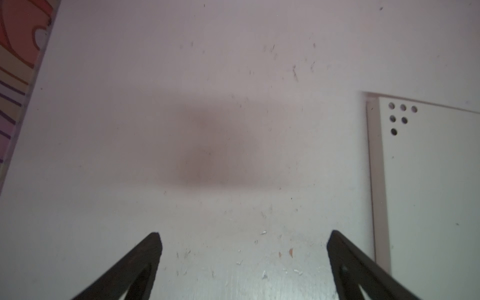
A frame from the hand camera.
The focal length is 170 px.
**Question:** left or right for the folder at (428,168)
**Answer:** right

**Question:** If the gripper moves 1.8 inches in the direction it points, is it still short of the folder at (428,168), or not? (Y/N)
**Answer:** Y

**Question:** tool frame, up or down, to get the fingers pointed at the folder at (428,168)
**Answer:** down

